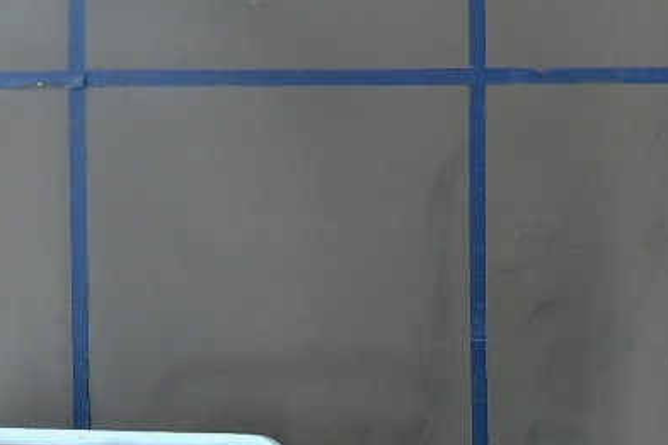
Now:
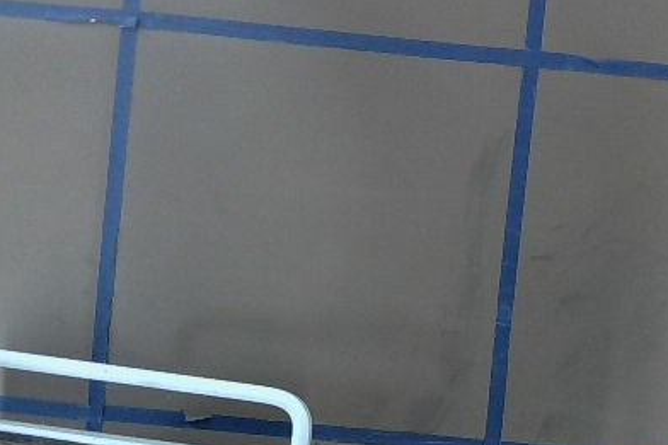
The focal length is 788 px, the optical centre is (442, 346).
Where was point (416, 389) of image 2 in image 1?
[399, 414]
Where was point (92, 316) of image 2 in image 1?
[70, 377]
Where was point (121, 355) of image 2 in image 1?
[104, 413]
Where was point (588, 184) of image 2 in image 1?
[546, 194]
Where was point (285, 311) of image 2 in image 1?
[260, 350]
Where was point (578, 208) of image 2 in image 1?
[539, 218]
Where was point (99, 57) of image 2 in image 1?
[49, 119]
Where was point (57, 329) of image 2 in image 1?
[35, 394]
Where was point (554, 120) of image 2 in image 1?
[506, 133]
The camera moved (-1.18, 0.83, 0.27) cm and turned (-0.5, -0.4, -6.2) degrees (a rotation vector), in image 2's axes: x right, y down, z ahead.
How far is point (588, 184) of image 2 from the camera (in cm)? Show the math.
Match in image 1: (546, 194)
Lens distortion: small
With the camera's turn undone = (546, 194) rotated by (0.5, 0.4, 6.2) degrees = (568, 199)
Parallax in x = 568 - 588 = -20 px
Pixels from centre = 568 - 442 = 126 px
Depth = (focal length * move right - pixels from centre * move ahead) / parallax = (788 * (-1.18) - 126 * 0.27) / (-20) = (-929.84 - 34.02) / (-20) = -963.86 / (-20) = 48.2 cm
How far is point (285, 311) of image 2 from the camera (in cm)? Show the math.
Match in image 1: (260, 350)
Lens distortion: small
With the camera's turn undone = (260, 350) rotated by (0.5, 0.4, 6.2) degrees = (267, 324)
Parallax in x = 267 - 285 = -18 px
Pixels from centre = 267 - 442 = -175 px
Depth = (focal length * move right - pixels from centre * move ahead) / parallax = (788 * (-1.18) - (-175) * 0.27) / (-18) = (-929.84 - (-47.25)) / (-18) = -882.59 / (-18) = 49.0 cm
